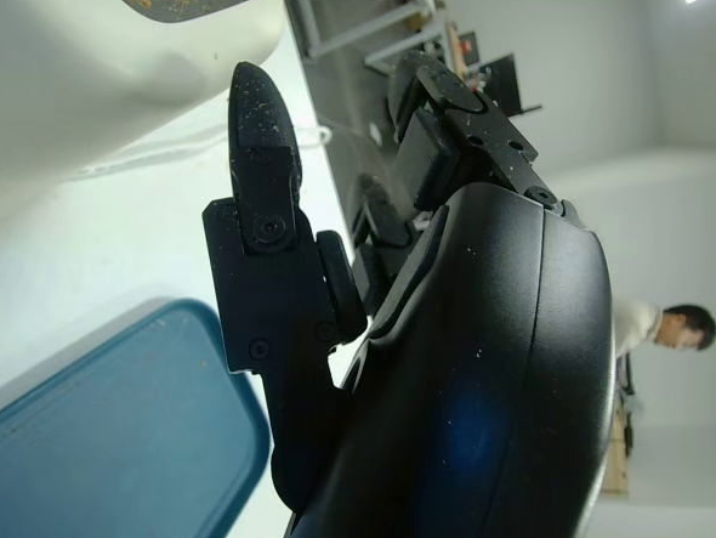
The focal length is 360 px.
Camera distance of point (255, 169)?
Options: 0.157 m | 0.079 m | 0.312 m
0.079 m
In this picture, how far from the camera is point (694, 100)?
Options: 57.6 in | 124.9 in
124.9 in
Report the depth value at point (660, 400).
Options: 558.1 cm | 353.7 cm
353.7 cm
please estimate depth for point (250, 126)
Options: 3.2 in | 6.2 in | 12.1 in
3.2 in
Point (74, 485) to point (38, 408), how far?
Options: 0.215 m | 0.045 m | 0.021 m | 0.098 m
0.045 m
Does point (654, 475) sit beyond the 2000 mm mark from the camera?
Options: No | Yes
Yes
